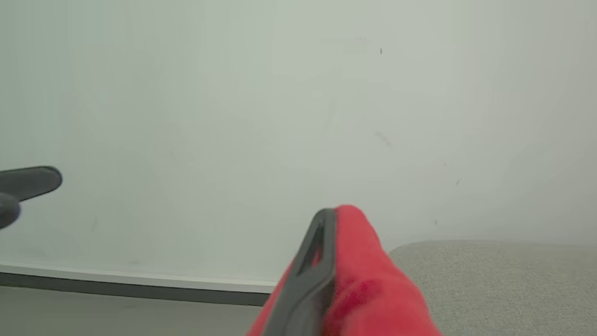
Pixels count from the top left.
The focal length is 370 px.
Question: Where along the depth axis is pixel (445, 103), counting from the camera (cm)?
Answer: ~65.3cm

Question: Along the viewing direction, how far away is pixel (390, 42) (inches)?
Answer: ~25.1in

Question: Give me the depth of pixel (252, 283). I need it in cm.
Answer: ~84.3cm

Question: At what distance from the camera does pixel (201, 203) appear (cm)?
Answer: ~79.8cm

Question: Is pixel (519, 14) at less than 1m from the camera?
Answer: yes

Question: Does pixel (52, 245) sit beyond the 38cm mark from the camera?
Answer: yes

